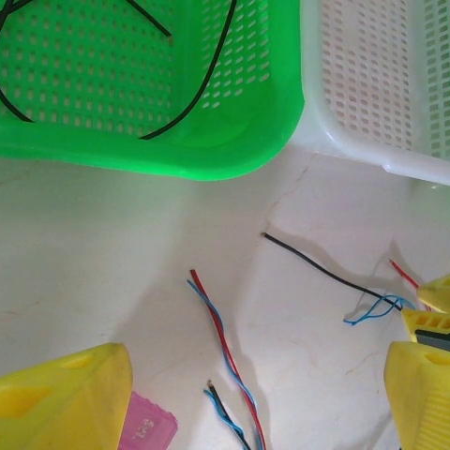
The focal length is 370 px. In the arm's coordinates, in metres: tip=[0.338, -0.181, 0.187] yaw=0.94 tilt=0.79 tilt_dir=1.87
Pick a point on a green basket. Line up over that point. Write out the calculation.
Green basket: at (97, 79)
Spot straight below the gripper: (123, 314)
Gap right in the image ≈ -0.025 m
Gap up in the image ≈ 0.153 m
Image right, in the arm's axes = (cos(yaw), sin(yaw)) = (cos(0.94), sin(0.94)) = (0.590, 0.808)
Image up, in the arm's axes = (-sin(yaw), cos(yaw)) = (-0.808, 0.590)
Move = gap right · image right + gap up · image up = -0.025 · (0.590, 0.808) + 0.153 · (-0.808, 0.590) = (-0.138, 0.070) m
Goal = tip + move = (0.338, -0.181) + (-0.138, 0.070) = (0.200, -0.111) m
Length of the move = √((-0.138)² + 0.070²) = 0.155 m
Lined up before the move (within 0.02 m)? 0.155 ≥ 0.02, so no
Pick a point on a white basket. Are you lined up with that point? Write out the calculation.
White basket: at (423, 88)
Spot straight below the gripper: (123, 314)
Gap right in the image ≈ 0.296 m
Gap up in the image ≈ 0.224 m
Image right, in the arm's axes = (cos(yaw), sin(yaw)) = (cos(0.94), sin(0.94)) = (0.590, 0.808)
Image up, in the arm's axes = (-sin(yaw), cos(yaw)) = (-0.808, 0.590)
Move = gap right · image right + gap up · image up = 0.296 · (0.590, 0.808) + 0.224 · (-0.808, 0.590) = (-0.006, 0.371) m
Goal = tip + move = (0.338, -0.181) + (-0.006, 0.371) = (0.332, 0.190) m
Length of the move = √((-0.006)² + 0.371²) = 0.371 m
Lined up (within 0.02 m)? 0.371 ≥ 0.02, so no
